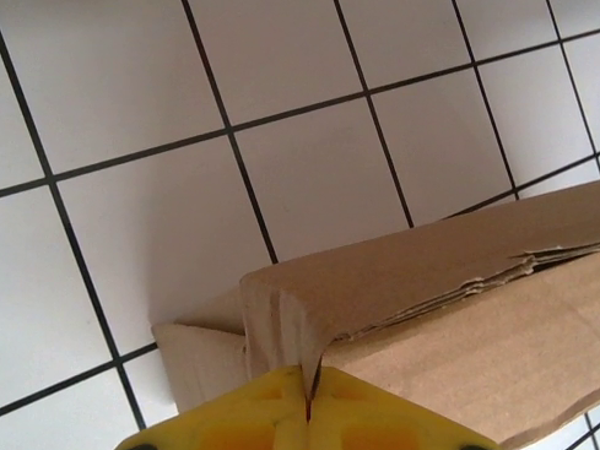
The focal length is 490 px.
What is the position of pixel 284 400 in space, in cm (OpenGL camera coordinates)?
(-0.3, -2.8, -7.8)

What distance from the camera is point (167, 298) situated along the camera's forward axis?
0.264 m

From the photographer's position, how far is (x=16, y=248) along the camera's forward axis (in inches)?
9.36

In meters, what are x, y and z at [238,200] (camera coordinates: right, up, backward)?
(-0.036, 0.014, -0.284)

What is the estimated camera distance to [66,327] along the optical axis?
9.61 inches

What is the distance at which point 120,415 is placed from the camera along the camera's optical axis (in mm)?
251

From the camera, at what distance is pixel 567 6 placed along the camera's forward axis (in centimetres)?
40.6

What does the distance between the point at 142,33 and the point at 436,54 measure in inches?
8.00

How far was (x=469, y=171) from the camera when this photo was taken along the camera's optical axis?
1.155 feet

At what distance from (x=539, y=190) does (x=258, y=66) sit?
0.238 metres

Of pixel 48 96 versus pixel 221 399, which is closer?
pixel 221 399

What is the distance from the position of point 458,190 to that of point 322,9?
0.512 ft

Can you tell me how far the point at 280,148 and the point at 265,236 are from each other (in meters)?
0.054

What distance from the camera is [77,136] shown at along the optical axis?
252 mm

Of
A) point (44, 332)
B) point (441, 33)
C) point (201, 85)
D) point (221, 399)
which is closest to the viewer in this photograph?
point (221, 399)

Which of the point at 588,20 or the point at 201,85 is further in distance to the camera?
the point at 588,20

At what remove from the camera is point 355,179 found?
31.4cm

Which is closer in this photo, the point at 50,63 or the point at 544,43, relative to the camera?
the point at 50,63

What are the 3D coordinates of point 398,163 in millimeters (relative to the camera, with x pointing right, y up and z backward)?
(66, 42, -328)

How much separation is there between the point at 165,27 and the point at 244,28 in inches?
1.88

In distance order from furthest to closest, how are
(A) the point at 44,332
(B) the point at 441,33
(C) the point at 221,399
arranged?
(B) the point at 441,33 → (A) the point at 44,332 → (C) the point at 221,399

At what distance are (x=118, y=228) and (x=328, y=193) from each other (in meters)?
0.126

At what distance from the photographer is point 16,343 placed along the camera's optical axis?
0.235m
